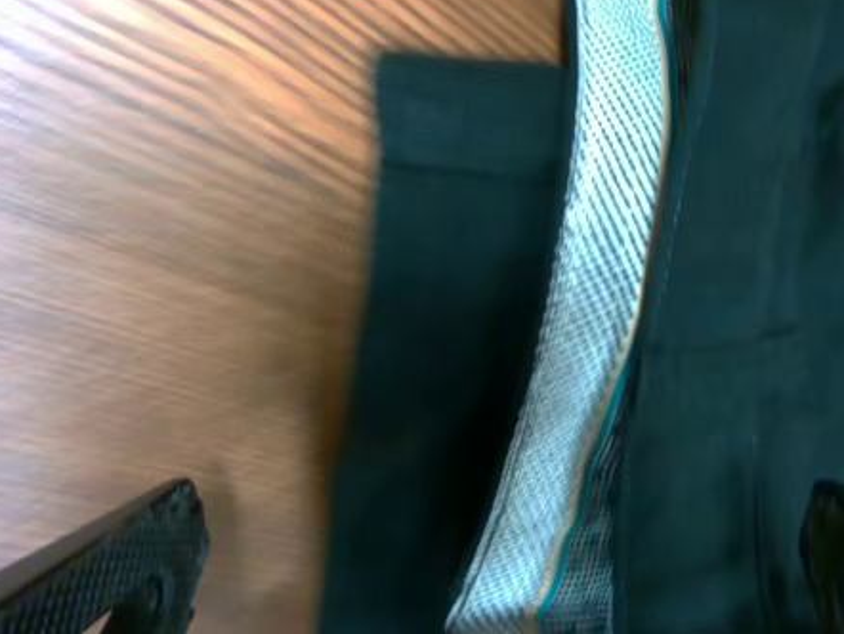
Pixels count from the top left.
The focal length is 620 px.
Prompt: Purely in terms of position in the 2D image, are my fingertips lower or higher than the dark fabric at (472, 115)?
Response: Lower.

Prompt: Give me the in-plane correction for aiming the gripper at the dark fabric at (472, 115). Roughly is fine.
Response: 6 millimeters to the left and 50 millimeters up.

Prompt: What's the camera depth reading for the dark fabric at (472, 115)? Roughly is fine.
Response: 120 millimeters.

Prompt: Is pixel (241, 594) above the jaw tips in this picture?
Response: No.

